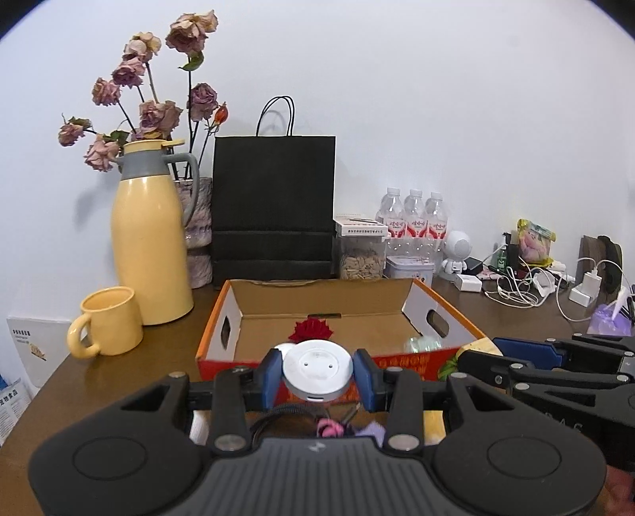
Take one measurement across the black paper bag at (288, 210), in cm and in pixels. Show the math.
Actual span ≈ 25.1 cm
Endpoints: (211, 210), (333, 210)
Apparent span = 333 − 211 = 122 px
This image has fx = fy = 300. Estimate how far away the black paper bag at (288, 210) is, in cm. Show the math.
Distance from the camera = focal length × actual span ÷ apparent span = 300 × 25.1 ÷ 122 = 61.7 cm
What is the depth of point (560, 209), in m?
0.777
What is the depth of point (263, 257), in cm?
60.7
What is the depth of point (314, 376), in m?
0.139
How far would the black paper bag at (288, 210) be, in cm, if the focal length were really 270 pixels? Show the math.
Distance from the camera = focal length × actual span ÷ apparent span = 270 × 25.1 ÷ 122 = 55.5 cm
